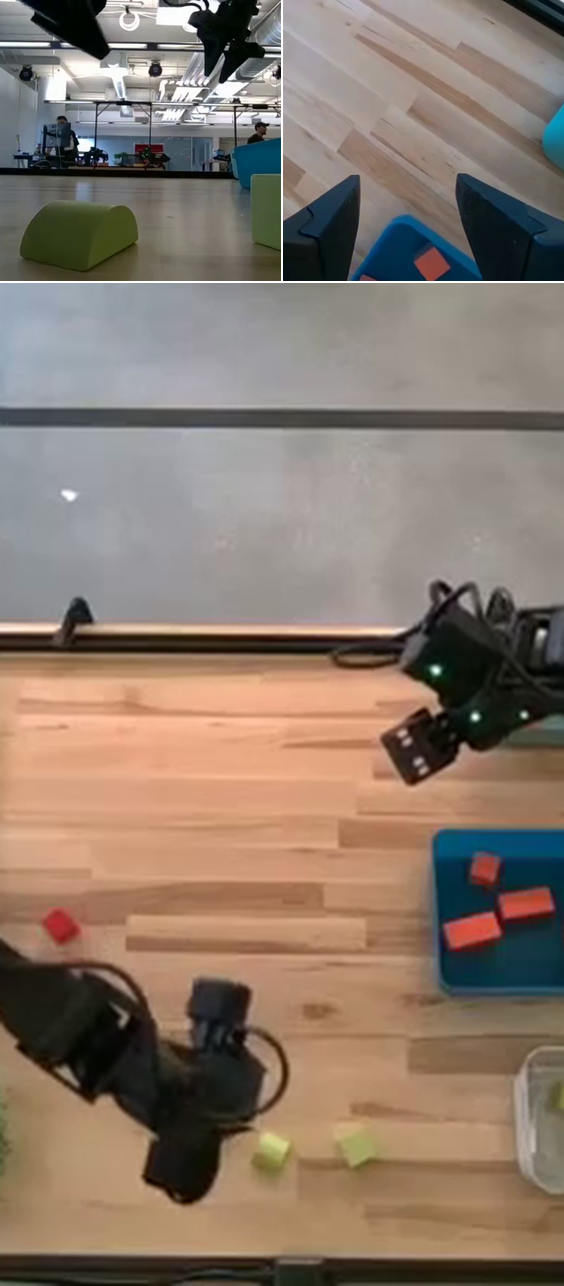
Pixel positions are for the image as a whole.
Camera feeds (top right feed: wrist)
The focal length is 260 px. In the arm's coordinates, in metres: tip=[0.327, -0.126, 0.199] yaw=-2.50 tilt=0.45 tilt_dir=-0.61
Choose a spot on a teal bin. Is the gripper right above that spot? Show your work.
Teal bin: pixel (558, 134)
Where the gripper would land: (421, 167)
Gap right in the picture ≈ 0.136 m
Gap up in the picture ≈ 0.035 m
Picture right, in the arm's axes = (cos(yaw), sin(yaw)) = (cos(-2.50), sin(-2.50)) = (-0.801, -0.598)
Picture up, in the arm's axes = (-sin(yaw), cos(yaw)) = (0.598, -0.801)
Move = gap right × picture right + gap up × picture up = 0.136 × (-0.801, -0.598) + 0.035 × (0.598, -0.801) = (-0.088, -0.109) m
Goal = tip + move = (0.327, -0.126) + (-0.088, -0.109) = (0.239, -0.235) m
Distance to move = √((-0.088)² + (-0.109)²) = 0.140 m
Lined up (within 0.02 m)? 0.140 ≥ 0.02, so no
